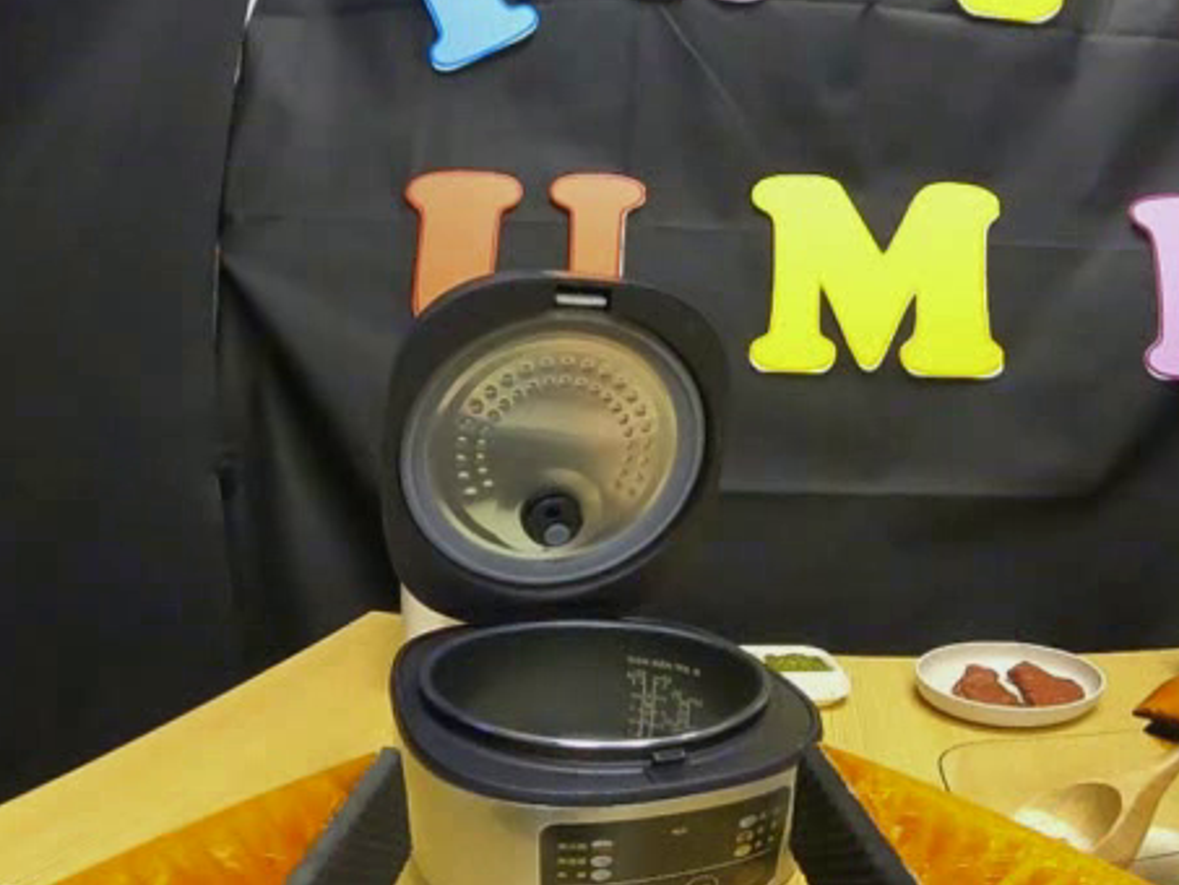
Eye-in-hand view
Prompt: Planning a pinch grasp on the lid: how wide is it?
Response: 0.203 m.

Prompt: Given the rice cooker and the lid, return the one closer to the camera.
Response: The rice cooker.

